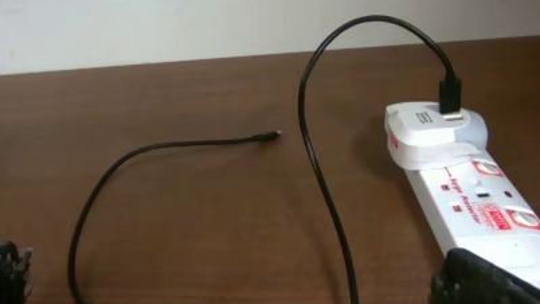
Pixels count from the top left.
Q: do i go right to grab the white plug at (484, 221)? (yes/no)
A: Yes
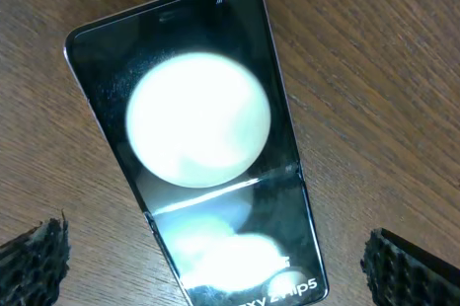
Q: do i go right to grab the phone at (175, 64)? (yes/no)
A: No
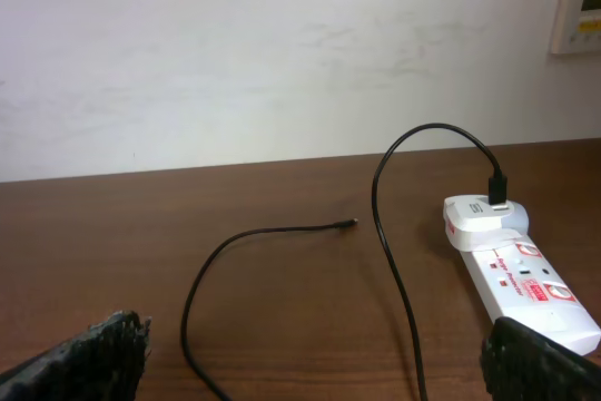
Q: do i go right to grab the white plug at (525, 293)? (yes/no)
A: Yes
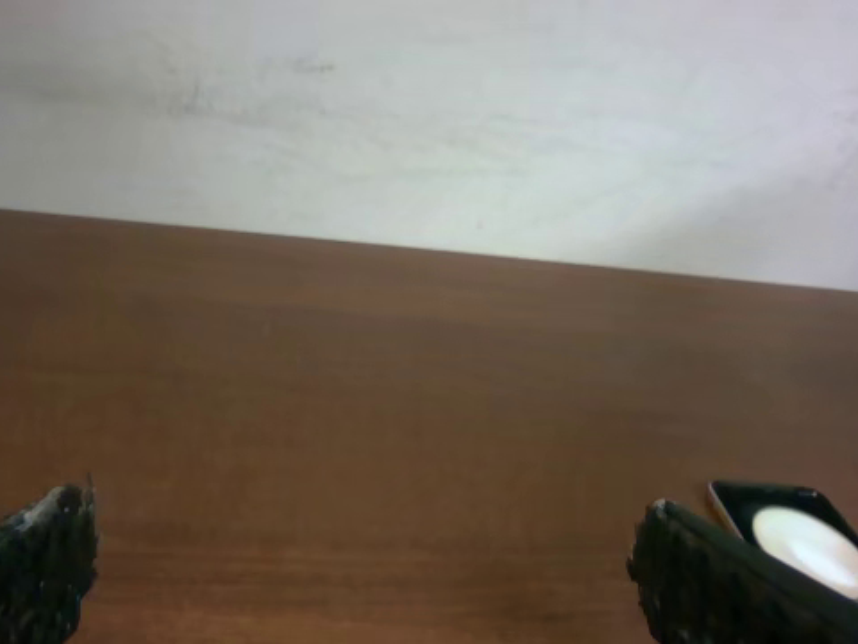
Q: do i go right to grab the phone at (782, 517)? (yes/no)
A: Yes
